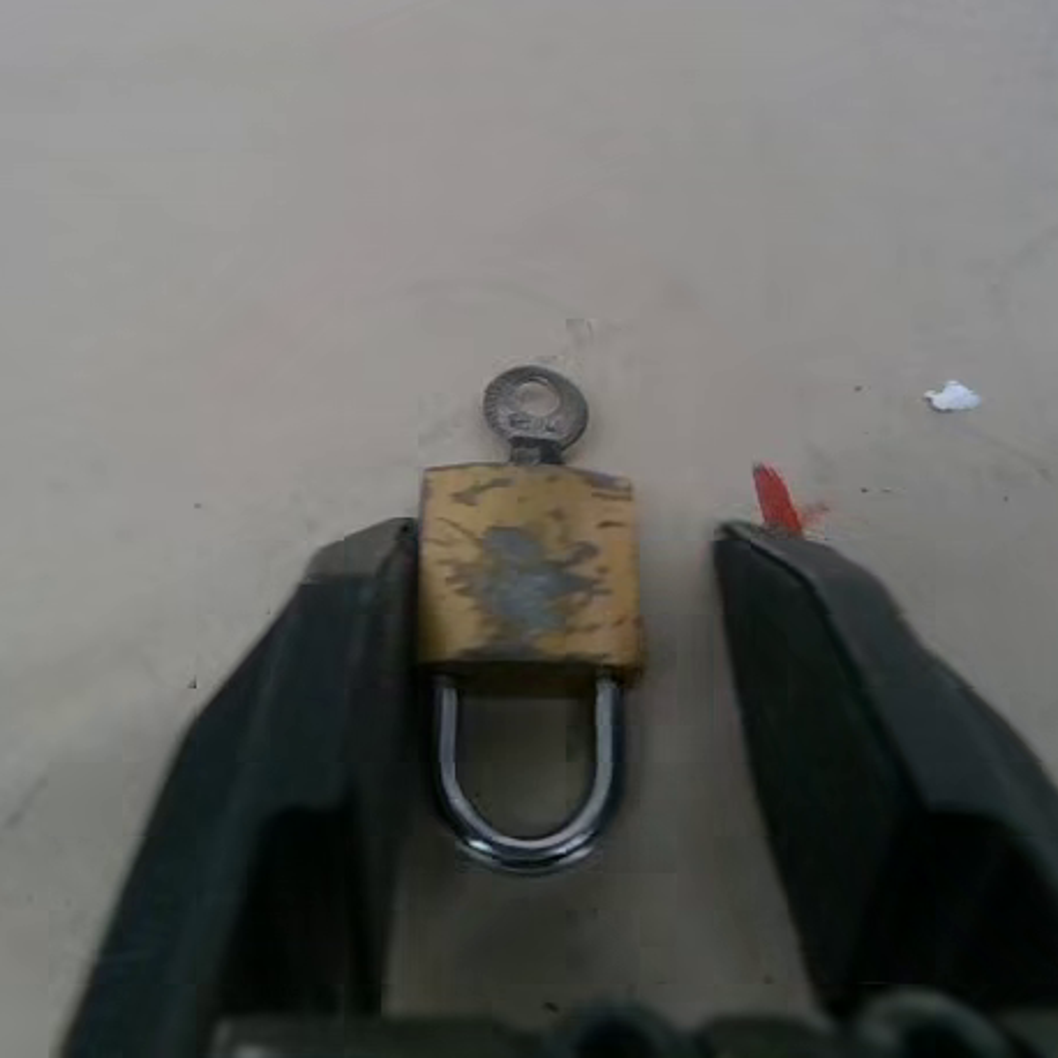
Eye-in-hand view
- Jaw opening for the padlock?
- 2.4 cm
